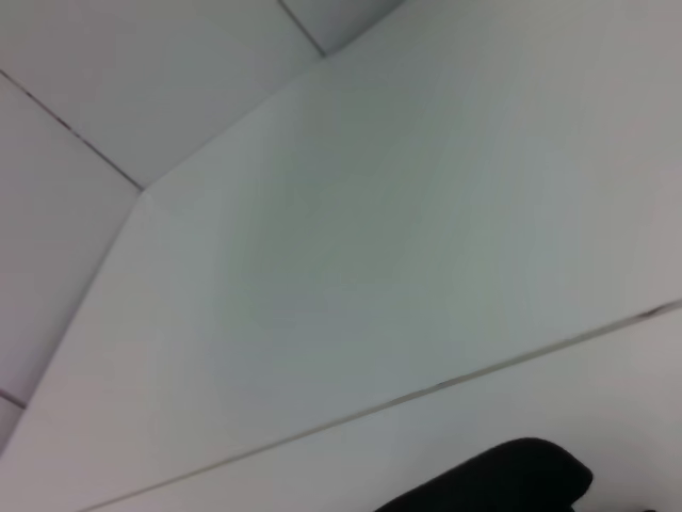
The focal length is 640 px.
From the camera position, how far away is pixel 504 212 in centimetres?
41.8

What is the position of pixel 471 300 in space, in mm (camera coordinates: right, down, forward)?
(74, 26, 386)

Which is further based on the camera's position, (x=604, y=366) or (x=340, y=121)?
(x=340, y=121)

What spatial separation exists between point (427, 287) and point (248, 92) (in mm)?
584

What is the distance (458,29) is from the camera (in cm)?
64.4

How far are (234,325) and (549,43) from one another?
0.349 meters

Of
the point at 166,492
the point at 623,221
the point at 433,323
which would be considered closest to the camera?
the point at 623,221

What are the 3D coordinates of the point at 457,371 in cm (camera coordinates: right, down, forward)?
(6.1, 6.3, 35.8)

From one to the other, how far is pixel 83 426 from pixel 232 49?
0.508 m

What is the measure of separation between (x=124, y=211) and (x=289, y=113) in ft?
1.188

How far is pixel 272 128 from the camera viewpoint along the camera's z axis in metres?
0.843

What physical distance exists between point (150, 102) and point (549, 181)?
27.65 inches

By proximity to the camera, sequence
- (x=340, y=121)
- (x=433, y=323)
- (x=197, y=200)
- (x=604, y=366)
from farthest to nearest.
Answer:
(x=197, y=200), (x=340, y=121), (x=433, y=323), (x=604, y=366)

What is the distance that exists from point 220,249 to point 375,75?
258mm

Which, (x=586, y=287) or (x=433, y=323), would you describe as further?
(x=433, y=323)

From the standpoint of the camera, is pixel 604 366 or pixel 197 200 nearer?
pixel 604 366

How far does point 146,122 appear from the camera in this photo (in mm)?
973

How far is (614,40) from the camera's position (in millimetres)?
456

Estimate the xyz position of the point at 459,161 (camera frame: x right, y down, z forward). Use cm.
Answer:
(8.5, -7.3, 49.1)

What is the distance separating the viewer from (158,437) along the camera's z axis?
533mm

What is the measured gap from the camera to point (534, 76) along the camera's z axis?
1.627 feet

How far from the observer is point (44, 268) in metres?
0.903

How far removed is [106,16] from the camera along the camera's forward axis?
854 millimetres
